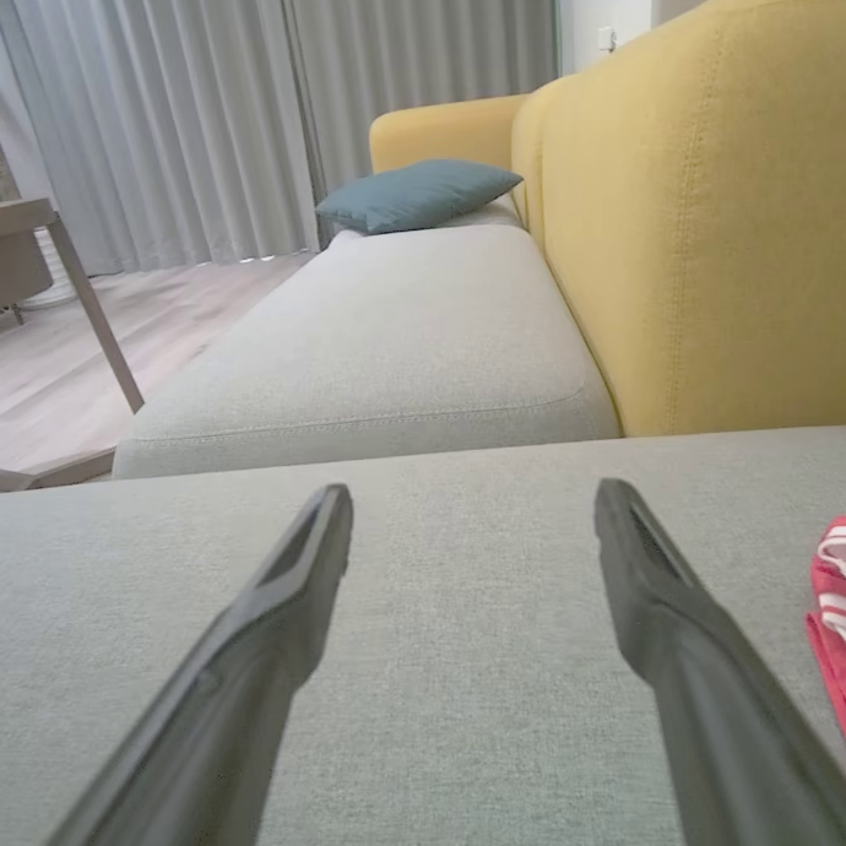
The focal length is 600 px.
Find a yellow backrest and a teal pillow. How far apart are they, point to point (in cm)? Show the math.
Yellow backrest: pixel (784, 167), depth ≈ 44.9 cm
Teal pillow: pixel (401, 200), depth ≈ 161.3 cm
Gap in the image plane ≈ 62.0 cm
Depth gap = 161.3 − 44.9 = 116.4 cm
Distance = √(gap in the image plane² + depth gap²) = √(62.0² + 116.4²) = 131.9 cm
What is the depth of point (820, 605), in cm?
24.7
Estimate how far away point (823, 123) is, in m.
0.434
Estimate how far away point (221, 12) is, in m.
3.118
